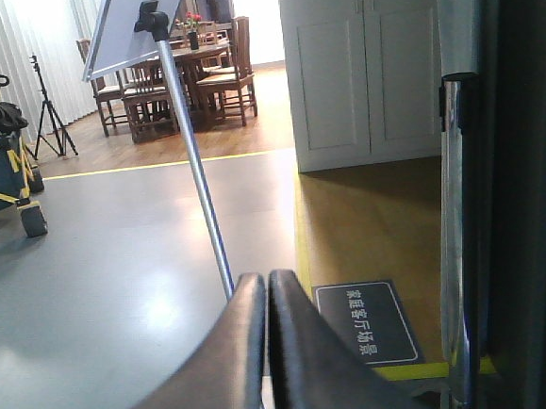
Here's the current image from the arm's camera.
[request] How far off is point (33, 278) from whoever took this picture?
[a] 1.25 m [b] 2.38 m
[reply] b
[request] Along the viewing direction, how far away is point (467, 53)?
[a] 1.04 m [b] 2.04 m
[reply] a
[request] Point (148, 250) vs point (183, 291): is the first one nearer the camera?
[a] Yes [b] No
[reply] b
[request] Distance of point (94, 367) relative to point (262, 268)?
[a] 0.78 m [b] 1.45 m
[reply] a
[request] How far is point (94, 367) from me, looking through this camera?
[a] 1.69 m [b] 0.79 m
[reply] a
[request] Work out how far point (308, 354) is from the camera's viewpoint.
[a] 0.05 m [b] 0.12 m [c] 0.04 m [d] 0.08 m
[reply] d
[request] Any idea how far point (183, 291) is from point (308, 354)?
[a] 2.04 m [b] 1.43 m [c] 2.90 m
[reply] a
[request] How much distance separates the camera from point (262, 268)?
[a] 2.11 m [b] 3.61 m
[reply] a
